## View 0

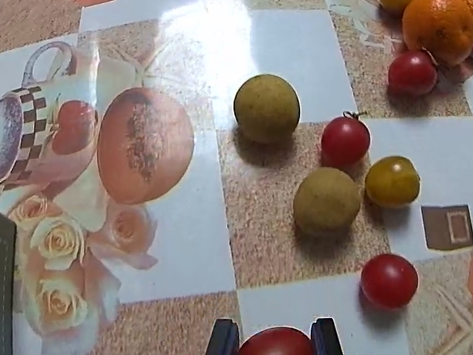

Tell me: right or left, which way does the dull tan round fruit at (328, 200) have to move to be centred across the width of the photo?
left
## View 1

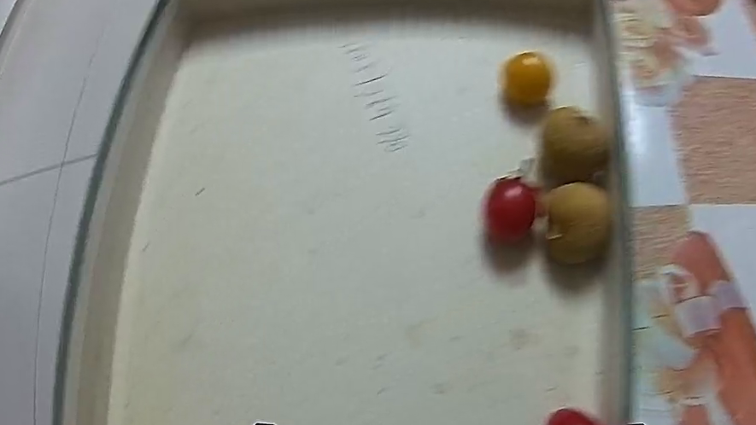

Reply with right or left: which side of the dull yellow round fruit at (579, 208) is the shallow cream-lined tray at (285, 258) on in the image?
left
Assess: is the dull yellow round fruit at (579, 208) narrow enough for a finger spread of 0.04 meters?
yes
